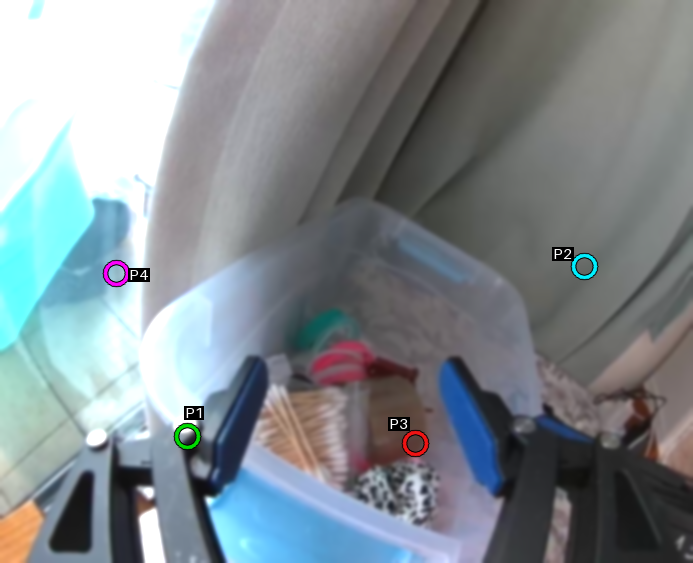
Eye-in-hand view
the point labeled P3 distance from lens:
228 mm
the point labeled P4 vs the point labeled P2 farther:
the point labeled P4
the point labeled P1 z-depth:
70 mm
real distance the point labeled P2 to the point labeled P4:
1292 mm
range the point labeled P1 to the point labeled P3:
206 mm
